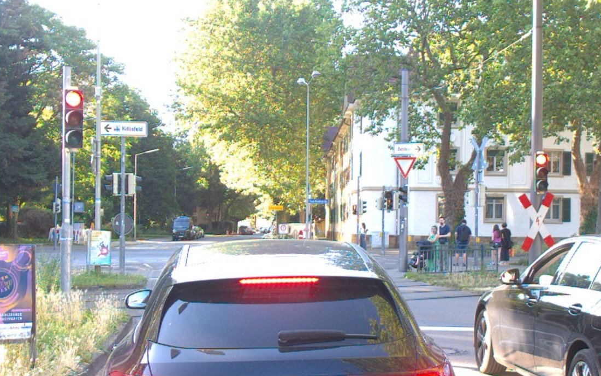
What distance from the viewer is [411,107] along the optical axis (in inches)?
1927

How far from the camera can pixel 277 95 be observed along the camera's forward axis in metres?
63.3

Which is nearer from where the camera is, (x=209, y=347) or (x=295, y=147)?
(x=209, y=347)

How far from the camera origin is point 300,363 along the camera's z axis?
3.60m

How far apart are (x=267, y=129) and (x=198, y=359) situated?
195 feet

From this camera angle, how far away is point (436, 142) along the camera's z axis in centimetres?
4900

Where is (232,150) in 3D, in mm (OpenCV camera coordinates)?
(-5171, -2718, 67177)

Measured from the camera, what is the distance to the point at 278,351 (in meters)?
3.74

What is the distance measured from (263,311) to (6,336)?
4.95 metres

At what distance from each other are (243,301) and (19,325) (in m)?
4.93

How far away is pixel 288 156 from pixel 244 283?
5905 centimetres

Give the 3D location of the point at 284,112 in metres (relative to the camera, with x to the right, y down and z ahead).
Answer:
(-1.17, -5.09, 62.87)

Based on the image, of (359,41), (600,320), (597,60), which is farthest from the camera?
(359,41)

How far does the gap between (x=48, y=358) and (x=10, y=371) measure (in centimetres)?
127

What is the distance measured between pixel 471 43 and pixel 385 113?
6124mm

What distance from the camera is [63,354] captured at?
8047 mm

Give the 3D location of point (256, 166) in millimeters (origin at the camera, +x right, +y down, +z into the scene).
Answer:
(-3301, -1494, 65555)

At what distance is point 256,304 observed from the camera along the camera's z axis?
12.8ft

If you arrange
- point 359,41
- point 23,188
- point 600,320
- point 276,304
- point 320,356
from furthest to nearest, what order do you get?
point 23,188 > point 359,41 > point 600,320 > point 276,304 > point 320,356

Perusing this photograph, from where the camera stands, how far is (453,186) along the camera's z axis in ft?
155

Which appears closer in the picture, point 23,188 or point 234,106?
point 23,188

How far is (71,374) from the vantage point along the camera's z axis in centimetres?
843

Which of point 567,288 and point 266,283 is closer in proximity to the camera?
point 266,283
